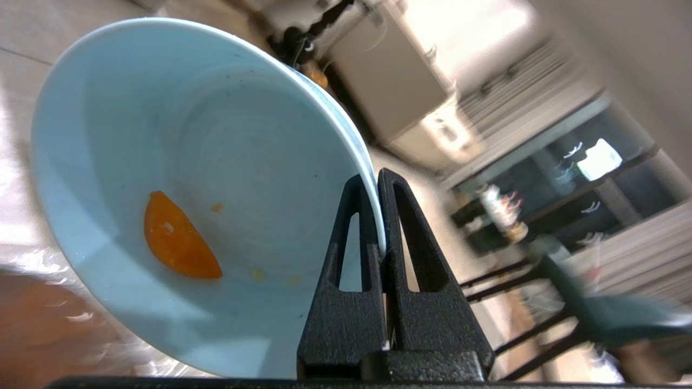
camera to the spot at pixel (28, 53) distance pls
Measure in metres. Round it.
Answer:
0.71 metres.
